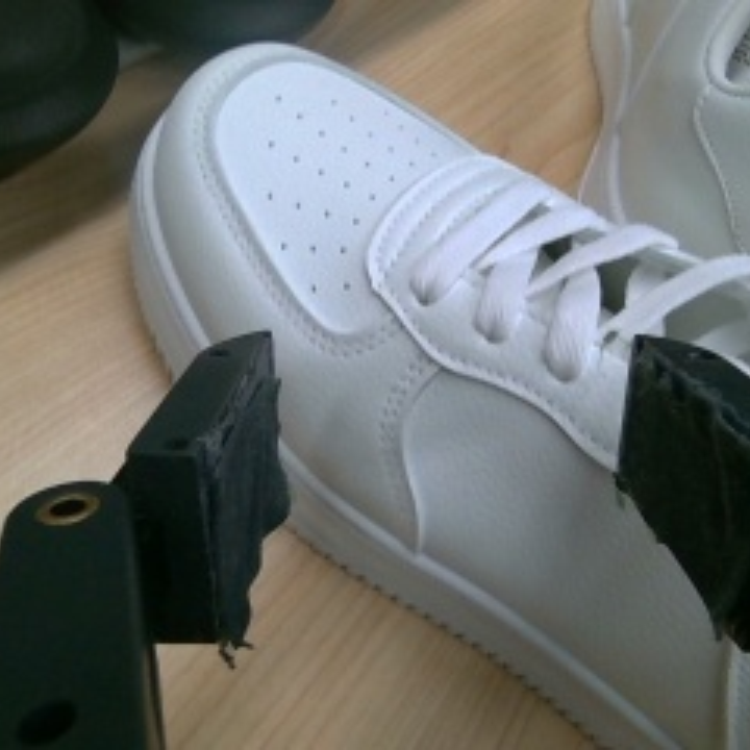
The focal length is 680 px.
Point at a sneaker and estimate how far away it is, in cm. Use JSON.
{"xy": [451, 295], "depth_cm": 14.3}
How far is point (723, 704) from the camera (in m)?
0.126
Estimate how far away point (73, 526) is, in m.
0.066
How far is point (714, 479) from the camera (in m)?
0.079
